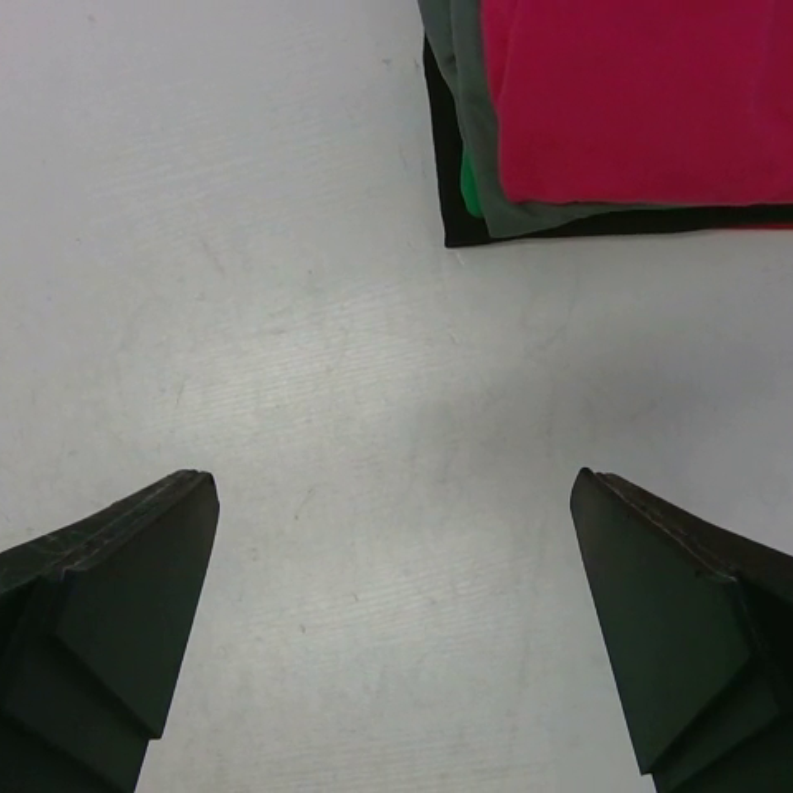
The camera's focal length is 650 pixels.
How far sideways must you move the gripper to be aligned with the grey cloth at (x=539, y=218)? I need it in cm. Leave out the unit. Use signs: + is right.
Answer:
7.3
what's the forward distance to the grey cloth at (x=539, y=218) from the fingertips along the gripper's axis
I need it in cm. Leave out the unit.
Answer:
18.6
